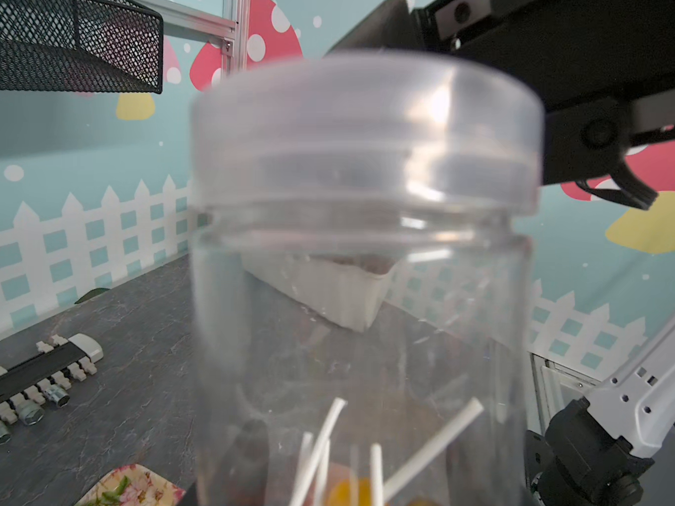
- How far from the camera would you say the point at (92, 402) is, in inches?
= 16.8
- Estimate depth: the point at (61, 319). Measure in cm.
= 53.1
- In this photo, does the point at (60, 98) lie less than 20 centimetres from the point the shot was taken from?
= no
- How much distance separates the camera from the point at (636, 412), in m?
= 0.317
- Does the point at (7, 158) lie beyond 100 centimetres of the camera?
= no
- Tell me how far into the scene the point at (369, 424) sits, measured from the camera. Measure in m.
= 0.059
